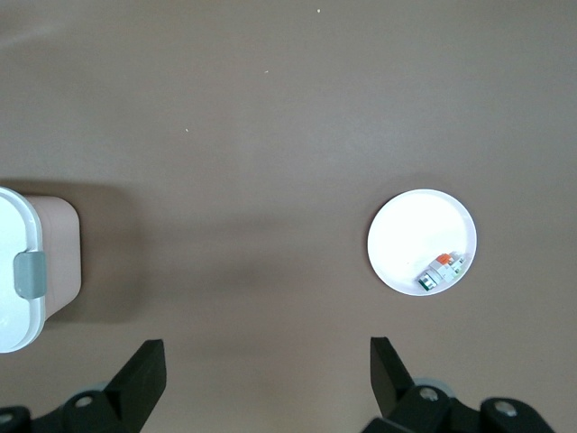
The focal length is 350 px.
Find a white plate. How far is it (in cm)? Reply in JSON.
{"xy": [424, 225], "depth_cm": 60.1}
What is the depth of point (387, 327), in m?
0.629
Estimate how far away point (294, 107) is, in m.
0.586
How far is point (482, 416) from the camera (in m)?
0.097
